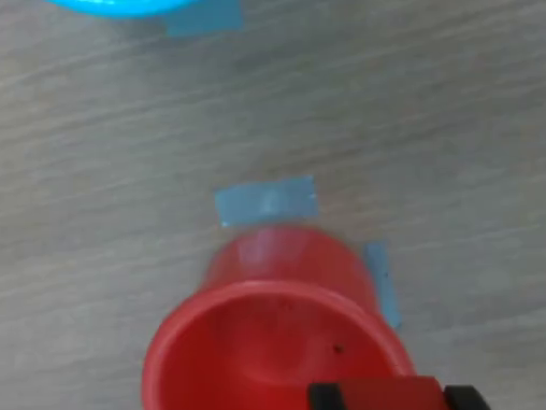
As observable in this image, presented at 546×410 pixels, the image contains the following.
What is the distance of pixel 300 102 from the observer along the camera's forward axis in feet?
0.876

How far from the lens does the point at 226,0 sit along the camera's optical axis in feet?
0.839

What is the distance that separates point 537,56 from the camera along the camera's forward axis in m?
0.254

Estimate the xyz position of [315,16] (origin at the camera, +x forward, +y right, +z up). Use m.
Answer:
(0.255, 0.016, 0.073)

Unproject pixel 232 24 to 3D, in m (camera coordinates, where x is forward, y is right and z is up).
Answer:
(0.259, -0.016, 0.071)

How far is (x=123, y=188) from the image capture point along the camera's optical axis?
287 mm

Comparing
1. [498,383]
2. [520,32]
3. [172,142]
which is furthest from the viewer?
[498,383]

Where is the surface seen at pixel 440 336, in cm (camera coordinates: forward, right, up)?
(29.8, 7.5, -5.9)

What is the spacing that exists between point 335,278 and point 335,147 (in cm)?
6.3

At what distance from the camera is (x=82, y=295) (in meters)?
0.306

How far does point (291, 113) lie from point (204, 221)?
0.062 metres

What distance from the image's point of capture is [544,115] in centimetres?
26.1

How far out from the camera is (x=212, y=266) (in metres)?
0.278

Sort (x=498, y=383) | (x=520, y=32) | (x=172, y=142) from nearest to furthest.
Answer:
1. (x=520, y=32)
2. (x=172, y=142)
3. (x=498, y=383)

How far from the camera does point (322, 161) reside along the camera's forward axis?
0.275 meters

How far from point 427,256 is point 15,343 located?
0.199 metres

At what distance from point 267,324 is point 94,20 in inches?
5.86

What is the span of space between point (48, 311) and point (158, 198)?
3.17 inches

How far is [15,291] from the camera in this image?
1.013ft

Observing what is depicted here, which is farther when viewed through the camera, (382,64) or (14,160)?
(14,160)

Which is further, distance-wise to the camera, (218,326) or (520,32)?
(218,326)

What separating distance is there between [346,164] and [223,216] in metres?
0.059
